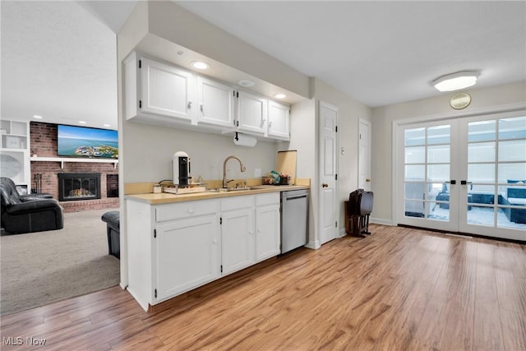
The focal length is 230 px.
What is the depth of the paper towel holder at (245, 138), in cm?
296.9
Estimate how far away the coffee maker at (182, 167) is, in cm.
231.2
